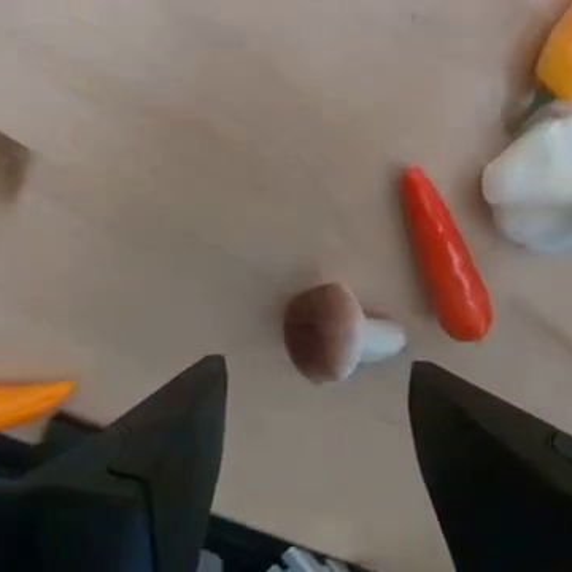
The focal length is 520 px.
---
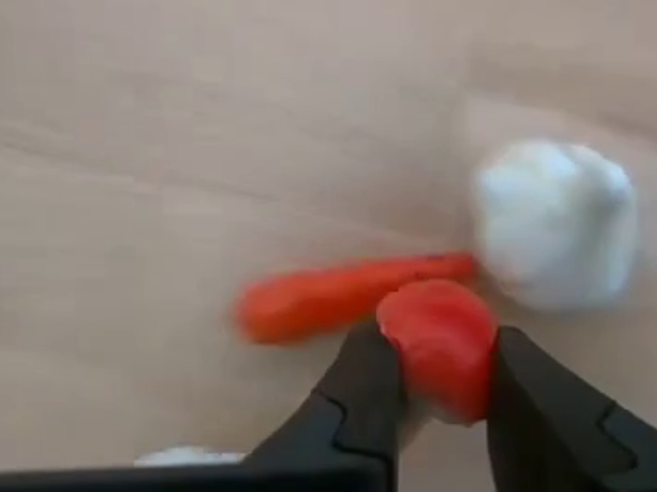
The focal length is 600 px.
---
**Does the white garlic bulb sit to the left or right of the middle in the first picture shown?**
right

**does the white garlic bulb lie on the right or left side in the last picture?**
right

